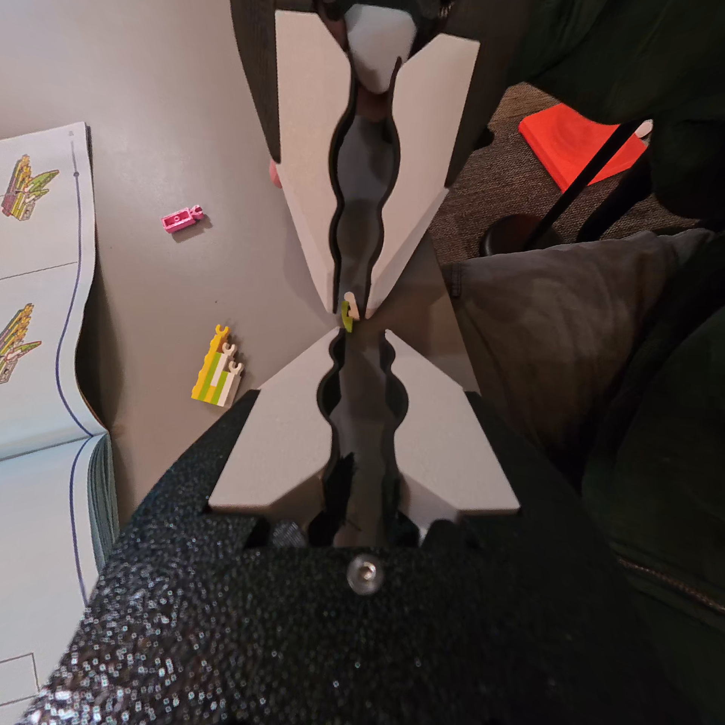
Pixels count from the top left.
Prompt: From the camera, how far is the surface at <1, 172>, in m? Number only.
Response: 0.179

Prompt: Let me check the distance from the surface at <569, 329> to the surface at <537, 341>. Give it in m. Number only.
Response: 0.026

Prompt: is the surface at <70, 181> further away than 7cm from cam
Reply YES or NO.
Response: YES.

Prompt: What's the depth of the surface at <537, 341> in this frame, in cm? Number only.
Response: 24.3

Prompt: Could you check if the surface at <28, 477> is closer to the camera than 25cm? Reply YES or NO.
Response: YES.

